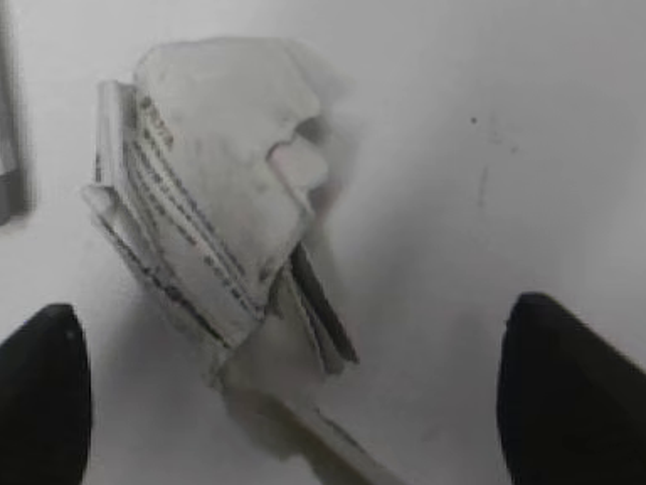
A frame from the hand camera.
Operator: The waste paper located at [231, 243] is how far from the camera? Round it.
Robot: 14 centimetres
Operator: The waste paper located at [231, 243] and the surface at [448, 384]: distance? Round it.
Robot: 5 centimetres
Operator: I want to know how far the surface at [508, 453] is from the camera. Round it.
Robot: 12 centimetres
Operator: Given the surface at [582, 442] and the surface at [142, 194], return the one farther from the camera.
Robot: the surface at [142, 194]
